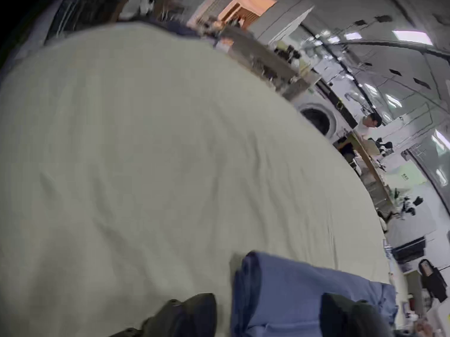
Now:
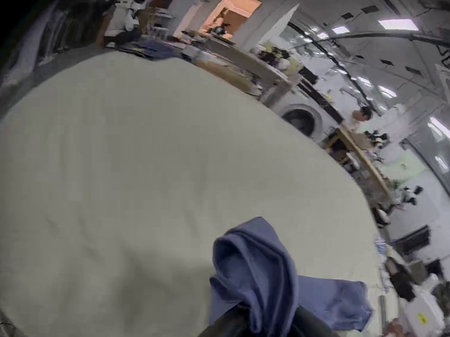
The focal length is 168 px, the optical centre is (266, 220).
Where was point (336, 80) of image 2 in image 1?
[343, 85]
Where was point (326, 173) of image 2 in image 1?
[345, 175]
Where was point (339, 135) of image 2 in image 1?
[350, 139]
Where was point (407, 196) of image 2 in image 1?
[406, 206]
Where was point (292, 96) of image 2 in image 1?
[310, 95]
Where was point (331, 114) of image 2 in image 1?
[345, 117]
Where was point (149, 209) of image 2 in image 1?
[199, 184]
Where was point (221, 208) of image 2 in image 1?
[276, 195]
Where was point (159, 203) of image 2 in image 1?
[212, 178]
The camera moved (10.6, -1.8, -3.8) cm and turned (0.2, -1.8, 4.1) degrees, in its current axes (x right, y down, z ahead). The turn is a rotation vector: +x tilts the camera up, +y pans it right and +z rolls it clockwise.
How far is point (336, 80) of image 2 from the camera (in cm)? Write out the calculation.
Same point in image 1: (343, 85)
Lens distortion: too large to triangulate
Estimated depth ~ 543.4 cm
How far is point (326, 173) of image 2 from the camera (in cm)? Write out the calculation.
Same point in image 1: (345, 175)
Lens distortion: too large to triangulate
Estimated depth ~ 84.4 cm
